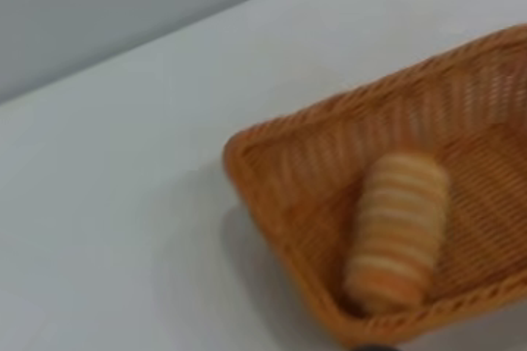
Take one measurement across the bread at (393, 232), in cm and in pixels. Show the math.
Physical span ~ 6.5 cm
Opposite edges: (352, 225), (445, 241)
Span in pixels = sqrt((445 - 352)**2 + (241 - 225)**2) = 94 px
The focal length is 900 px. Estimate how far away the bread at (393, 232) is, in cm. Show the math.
Distance from the camera = focal length * physical span / span in pixels = 900 * 6.5 / 94 = 62.2 cm
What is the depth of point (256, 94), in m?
0.836
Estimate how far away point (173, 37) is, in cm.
90.1
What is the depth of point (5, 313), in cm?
70.0
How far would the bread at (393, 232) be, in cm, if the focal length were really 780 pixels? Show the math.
Distance from the camera = focal length * physical span / span in pixels = 780 * 6.5 / 94 = 53.9 cm
